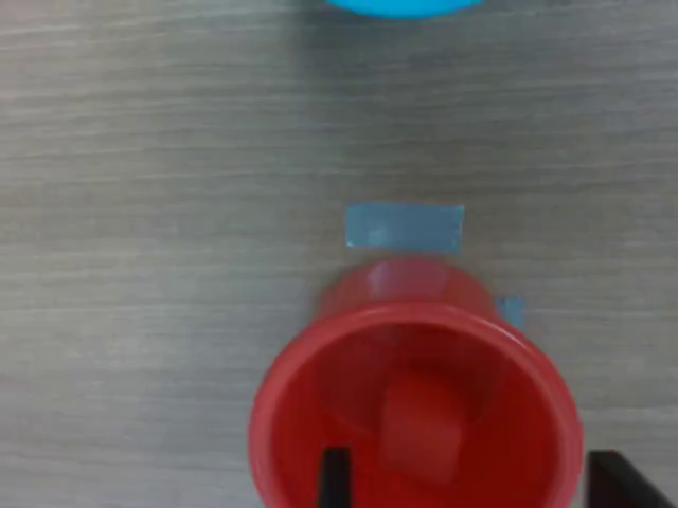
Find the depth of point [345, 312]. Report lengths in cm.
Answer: approx. 18.0 cm
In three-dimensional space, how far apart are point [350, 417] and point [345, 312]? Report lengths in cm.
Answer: approx. 8.8 cm
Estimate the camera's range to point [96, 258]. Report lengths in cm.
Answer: approx. 25.6 cm
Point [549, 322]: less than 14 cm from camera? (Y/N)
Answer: N
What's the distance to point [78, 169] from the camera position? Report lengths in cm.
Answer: approx. 24.6 cm
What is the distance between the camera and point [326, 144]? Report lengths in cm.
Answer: approx. 23.6 cm
